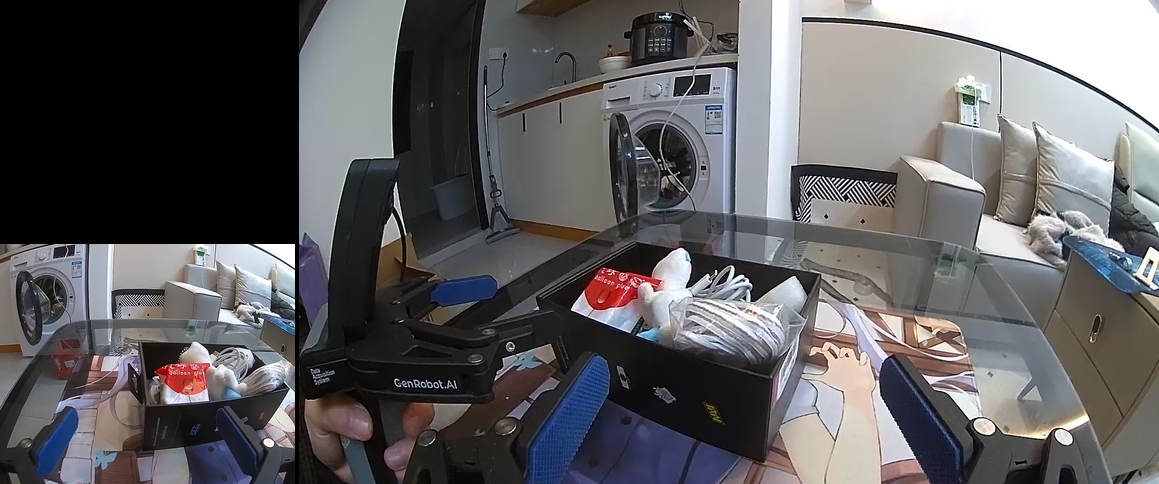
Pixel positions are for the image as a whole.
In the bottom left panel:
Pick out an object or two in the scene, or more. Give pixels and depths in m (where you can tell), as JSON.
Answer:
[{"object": "black box", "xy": [213, 417]}, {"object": "coiled white cable", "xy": [234, 356]}, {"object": "white plush toy", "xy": [221, 377], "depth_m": 0.162}, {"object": "glass table", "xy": [22, 385]}, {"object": "red-and-white balloon-glue packet", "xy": [184, 382], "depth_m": 0.157}]

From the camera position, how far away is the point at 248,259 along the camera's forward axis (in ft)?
4.441

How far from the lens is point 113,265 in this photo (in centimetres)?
135.1

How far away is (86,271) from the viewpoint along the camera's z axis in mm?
907

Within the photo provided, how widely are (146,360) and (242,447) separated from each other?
7.04 inches

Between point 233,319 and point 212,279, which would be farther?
point 212,279

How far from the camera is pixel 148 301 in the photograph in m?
1.567

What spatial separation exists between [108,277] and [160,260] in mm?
640

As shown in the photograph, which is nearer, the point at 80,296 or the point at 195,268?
the point at 80,296

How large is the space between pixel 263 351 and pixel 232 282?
3.794 ft

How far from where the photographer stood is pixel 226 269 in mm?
1208

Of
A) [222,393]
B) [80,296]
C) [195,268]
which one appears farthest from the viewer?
[195,268]

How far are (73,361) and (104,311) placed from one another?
0.858 meters

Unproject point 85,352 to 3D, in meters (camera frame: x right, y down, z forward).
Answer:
(-0.137, -0.026, 0.348)

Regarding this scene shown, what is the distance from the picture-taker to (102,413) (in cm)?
20.8

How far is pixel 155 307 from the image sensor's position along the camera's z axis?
1.612 m

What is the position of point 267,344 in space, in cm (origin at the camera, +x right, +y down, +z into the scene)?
(70.4, -11.1, 77.2)

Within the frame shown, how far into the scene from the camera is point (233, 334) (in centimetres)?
56.0
